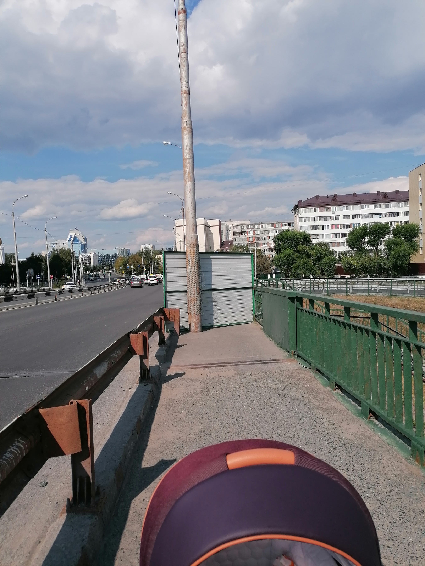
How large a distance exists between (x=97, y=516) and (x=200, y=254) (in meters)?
10.5

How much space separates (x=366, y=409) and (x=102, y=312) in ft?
61.5

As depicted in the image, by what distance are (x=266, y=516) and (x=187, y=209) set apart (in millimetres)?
11255

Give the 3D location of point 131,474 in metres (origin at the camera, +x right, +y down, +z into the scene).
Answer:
(-0.67, 1.58, 3.62)

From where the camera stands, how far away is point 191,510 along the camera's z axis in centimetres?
153

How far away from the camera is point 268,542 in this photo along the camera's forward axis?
59.7 inches

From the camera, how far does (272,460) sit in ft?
5.43

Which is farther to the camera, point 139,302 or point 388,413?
point 139,302

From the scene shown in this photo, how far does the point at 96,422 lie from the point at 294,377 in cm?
292

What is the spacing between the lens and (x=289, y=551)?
1513mm

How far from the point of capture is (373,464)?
3553mm

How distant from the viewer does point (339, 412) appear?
4.85m

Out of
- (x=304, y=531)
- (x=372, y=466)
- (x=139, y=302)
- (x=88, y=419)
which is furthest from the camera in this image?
(x=139, y=302)

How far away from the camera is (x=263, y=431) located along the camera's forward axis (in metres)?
4.35

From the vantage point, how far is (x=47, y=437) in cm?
251

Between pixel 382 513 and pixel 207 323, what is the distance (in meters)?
10.2

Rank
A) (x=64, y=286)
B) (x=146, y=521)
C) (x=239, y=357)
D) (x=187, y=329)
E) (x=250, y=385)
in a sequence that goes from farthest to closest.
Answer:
(x=64, y=286)
(x=187, y=329)
(x=239, y=357)
(x=250, y=385)
(x=146, y=521)

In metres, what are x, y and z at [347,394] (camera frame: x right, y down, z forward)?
(1.68, 1.39, 5.47)

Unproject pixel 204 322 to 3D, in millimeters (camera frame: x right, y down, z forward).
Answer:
(-236, 1173, 12992)

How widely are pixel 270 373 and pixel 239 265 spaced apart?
7.15 meters

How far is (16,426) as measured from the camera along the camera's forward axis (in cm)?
226

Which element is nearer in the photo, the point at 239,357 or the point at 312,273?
the point at 239,357

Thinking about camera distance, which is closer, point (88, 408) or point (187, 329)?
point (88, 408)
